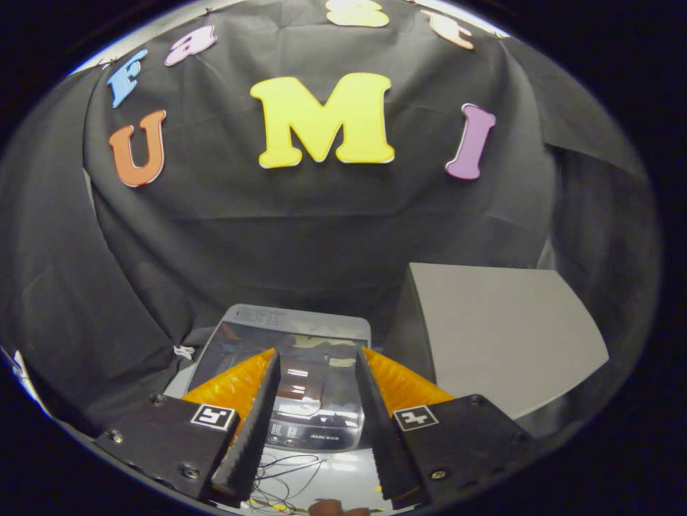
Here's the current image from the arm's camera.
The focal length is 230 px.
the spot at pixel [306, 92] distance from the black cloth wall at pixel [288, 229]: 47.1 centimeters
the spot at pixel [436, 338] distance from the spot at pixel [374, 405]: 18.8 centimeters
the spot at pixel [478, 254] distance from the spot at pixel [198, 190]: 100.6 centimeters
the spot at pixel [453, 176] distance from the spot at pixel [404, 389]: 68.7 centimeters
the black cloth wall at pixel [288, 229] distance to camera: 69.2 centimeters
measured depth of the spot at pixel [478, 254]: 76.0 centimeters
